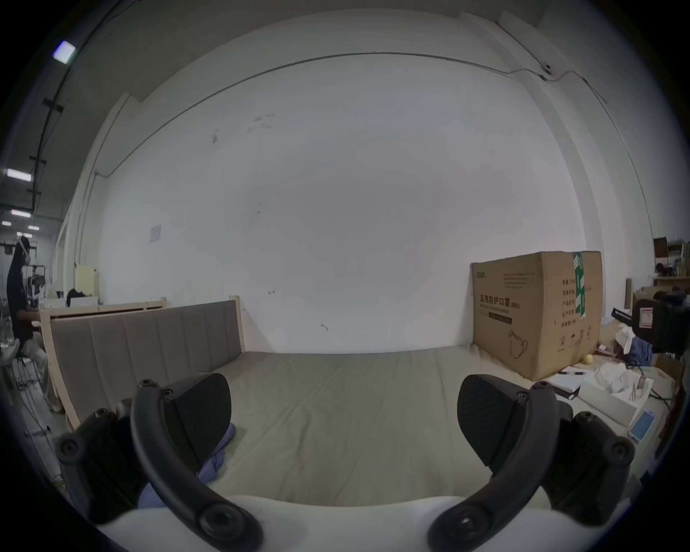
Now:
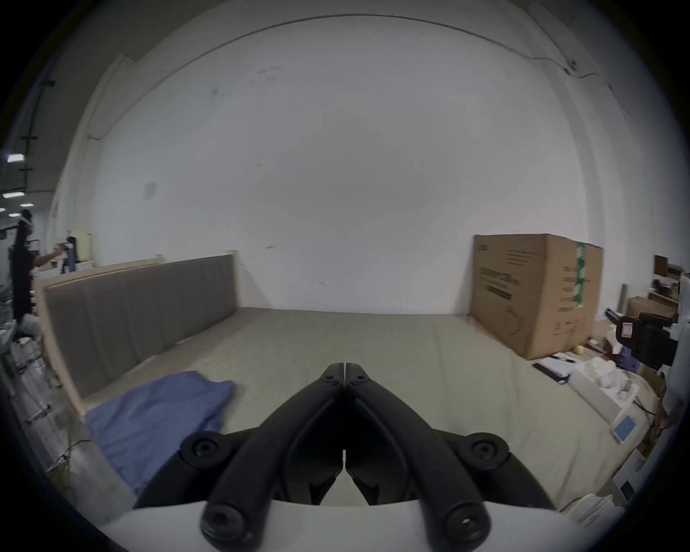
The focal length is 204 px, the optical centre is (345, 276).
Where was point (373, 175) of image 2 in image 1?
[366, 217]
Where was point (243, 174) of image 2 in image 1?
[242, 221]
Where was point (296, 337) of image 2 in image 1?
[298, 380]
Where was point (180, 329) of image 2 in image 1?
[184, 371]
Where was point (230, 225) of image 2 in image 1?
[232, 271]
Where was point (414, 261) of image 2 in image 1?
[413, 297]
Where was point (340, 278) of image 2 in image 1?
[340, 320]
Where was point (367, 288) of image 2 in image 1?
[368, 327]
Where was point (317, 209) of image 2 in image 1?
[314, 253]
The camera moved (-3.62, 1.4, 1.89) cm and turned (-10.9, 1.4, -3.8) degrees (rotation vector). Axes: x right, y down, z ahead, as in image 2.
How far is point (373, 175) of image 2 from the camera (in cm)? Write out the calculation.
In image 1: (366, 217)
Lens distortion: too large to triangulate
Estimated depth ≈ 108.8 cm
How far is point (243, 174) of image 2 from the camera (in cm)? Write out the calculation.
In image 1: (242, 221)
Lens distortion: too large to triangulate
Estimated depth ≈ 115.2 cm
